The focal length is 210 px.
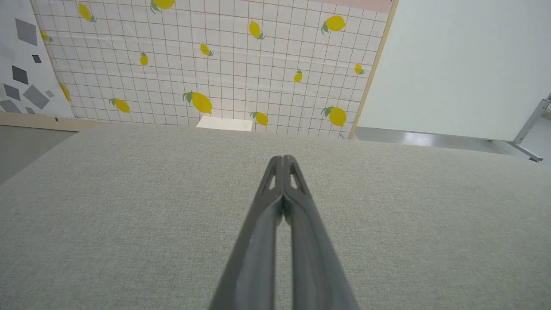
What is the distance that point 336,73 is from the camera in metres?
0.834

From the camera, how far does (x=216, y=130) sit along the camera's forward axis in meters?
0.421

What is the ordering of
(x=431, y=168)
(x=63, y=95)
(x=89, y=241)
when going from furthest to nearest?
(x=63, y=95), (x=431, y=168), (x=89, y=241)

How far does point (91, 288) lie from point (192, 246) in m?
0.083

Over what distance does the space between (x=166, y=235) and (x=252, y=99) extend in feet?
2.419

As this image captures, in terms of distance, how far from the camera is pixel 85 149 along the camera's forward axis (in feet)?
1.093

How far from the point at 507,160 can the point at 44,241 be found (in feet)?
2.660

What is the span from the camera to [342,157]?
0.368m

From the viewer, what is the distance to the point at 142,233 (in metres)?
0.209

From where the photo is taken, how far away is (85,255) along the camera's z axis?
184mm

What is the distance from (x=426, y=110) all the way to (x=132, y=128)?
1328mm

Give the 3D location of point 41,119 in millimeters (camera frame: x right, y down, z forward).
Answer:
(-1095, -127, 938)

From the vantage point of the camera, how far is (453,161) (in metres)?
0.408

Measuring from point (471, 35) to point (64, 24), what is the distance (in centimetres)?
167.7

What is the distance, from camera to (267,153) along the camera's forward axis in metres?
0.353

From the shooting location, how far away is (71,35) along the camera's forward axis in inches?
28.94

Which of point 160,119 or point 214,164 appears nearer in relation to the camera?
point 214,164

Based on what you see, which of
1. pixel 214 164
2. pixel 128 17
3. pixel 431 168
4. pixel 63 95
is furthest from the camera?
pixel 63 95

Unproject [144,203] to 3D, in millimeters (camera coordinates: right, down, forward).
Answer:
(-151, 66, 243)

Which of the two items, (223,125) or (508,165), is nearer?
(508,165)

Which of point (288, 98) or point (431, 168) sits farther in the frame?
point (288, 98)

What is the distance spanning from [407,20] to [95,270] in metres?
1.220

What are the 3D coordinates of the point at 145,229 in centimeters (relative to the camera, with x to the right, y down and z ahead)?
(-13.3, 8.5, 21.3)
